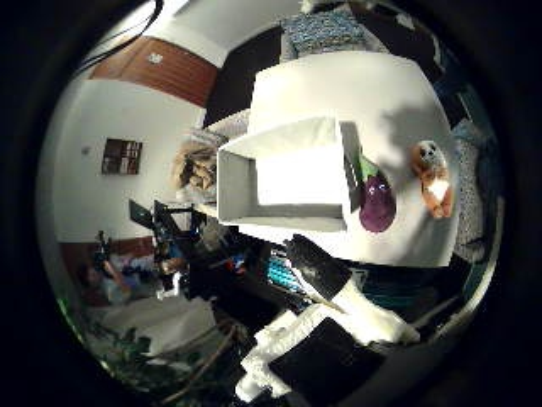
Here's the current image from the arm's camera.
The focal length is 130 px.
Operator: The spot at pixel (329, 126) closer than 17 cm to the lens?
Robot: no
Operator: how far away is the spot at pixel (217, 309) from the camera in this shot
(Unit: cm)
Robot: about 109 cm
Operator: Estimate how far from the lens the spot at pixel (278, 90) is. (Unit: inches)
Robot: about 17 in
